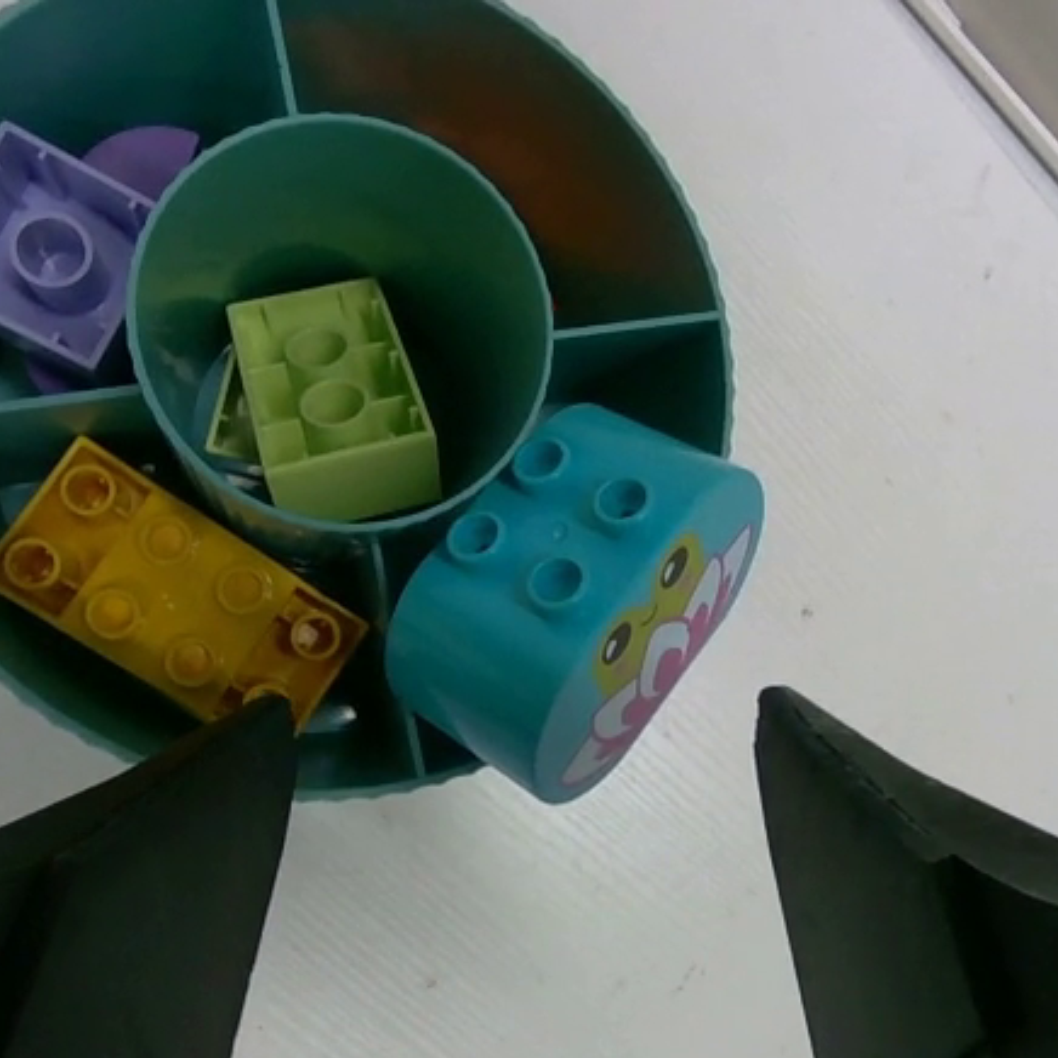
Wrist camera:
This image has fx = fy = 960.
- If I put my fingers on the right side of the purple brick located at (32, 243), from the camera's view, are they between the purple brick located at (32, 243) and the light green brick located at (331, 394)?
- yes
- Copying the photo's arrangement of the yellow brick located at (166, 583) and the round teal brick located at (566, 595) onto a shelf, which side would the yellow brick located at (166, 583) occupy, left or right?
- left
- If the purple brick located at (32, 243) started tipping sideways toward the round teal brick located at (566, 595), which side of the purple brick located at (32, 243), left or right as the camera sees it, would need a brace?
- right
